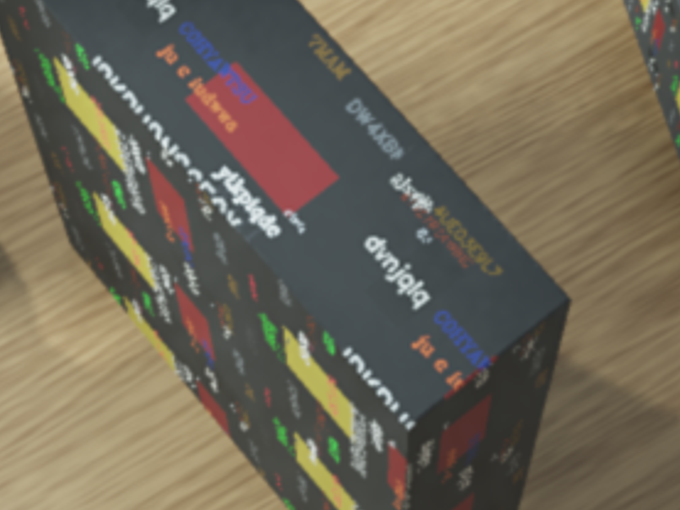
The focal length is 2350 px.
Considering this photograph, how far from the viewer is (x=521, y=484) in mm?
823

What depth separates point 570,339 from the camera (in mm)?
947

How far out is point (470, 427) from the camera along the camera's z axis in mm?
685

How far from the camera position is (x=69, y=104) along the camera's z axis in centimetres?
74.5

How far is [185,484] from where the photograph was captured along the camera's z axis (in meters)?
0.928

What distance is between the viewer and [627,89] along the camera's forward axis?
3.229 feet
